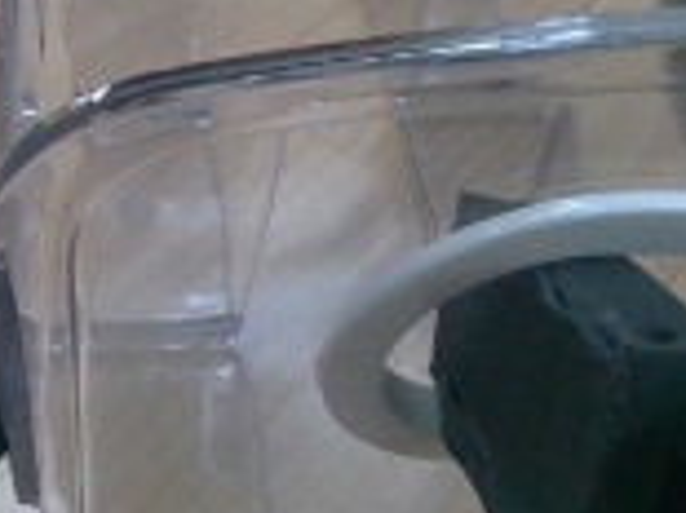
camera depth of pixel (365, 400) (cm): 10.7
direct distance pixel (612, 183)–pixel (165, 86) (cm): 4.5
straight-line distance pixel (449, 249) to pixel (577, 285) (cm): 1.2
